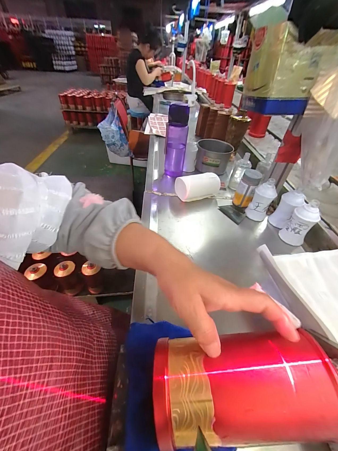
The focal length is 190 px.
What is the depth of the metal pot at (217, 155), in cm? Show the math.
Edge pixels: (196, 154), (232, 154)
True size ≈ 14.4 cm
Size in pixels = 232 - 196 = 36 px
Depth = focal length * true size / size in pixels = 190 * 14.4 / 36 = 76.0 cm
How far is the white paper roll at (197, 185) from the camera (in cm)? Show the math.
Edge pixels: (174, 190), (220, 183)
True size ≈ 15.1 cm
Size in pixels = sqrt((220 - 174)^2 + (190 - 183)^2) = 47 px
Depth = focal length * true size / size in pixels = 190 * 15.1 / 47 = 61.0 cm
